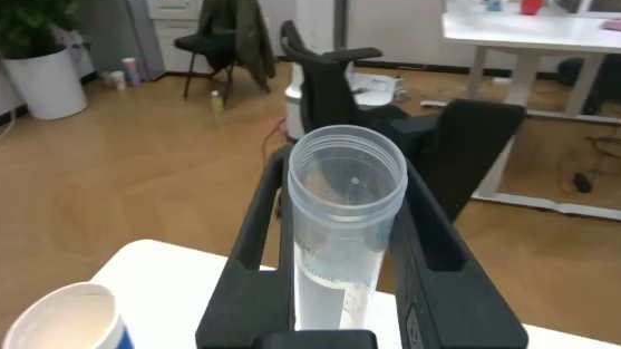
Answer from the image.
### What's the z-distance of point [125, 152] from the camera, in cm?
approx. 202.1 cm

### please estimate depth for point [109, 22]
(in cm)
approx. 262.9 cm

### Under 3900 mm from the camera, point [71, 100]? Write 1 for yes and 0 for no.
1

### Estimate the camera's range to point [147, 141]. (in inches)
approx. 83.5 in

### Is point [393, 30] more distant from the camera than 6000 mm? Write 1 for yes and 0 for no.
0

